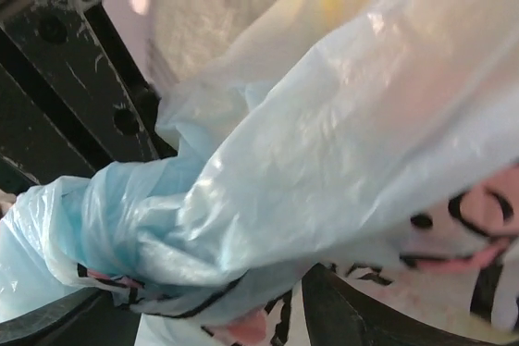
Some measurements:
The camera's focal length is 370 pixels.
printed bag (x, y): (302, 167)
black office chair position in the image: black office chair not visible
